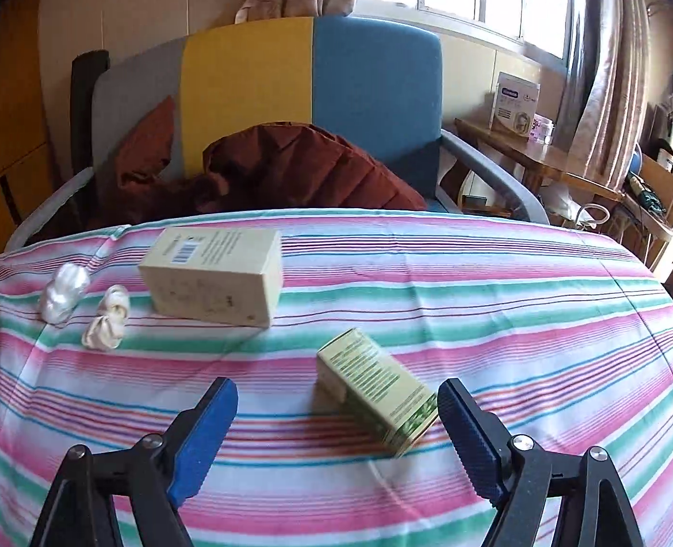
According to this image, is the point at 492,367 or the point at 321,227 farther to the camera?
the point at 321,227

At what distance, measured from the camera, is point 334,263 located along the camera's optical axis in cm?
26.1

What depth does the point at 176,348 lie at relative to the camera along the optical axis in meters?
0.182

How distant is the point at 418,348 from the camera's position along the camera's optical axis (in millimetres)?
195

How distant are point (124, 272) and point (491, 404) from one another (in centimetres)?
33.7

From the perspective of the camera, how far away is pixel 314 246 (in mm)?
280

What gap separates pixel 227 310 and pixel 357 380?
10.4cm

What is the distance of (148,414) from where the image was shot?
0.459 ft

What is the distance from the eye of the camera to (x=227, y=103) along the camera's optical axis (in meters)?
0.673

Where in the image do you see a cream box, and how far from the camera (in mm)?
(217, 276), 175 mm

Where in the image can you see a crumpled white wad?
(63, 293)

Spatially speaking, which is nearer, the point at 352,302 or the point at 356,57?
the point at 352,302

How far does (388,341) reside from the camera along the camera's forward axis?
200mm

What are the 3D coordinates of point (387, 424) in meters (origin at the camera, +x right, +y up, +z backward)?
(0.025, -0.071, -0.126)

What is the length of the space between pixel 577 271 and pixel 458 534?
0.334 metres

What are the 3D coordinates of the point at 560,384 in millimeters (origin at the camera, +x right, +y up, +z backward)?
(173, -80, -166)

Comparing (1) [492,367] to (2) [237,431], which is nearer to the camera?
(2) [237,431]

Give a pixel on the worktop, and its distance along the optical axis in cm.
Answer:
[531, 329], 20.8 cm

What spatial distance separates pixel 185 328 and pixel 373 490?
6.62 inches

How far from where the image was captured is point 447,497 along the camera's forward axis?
4.51 inches

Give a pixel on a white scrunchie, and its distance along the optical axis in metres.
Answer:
(104, 322), 0.163 metres
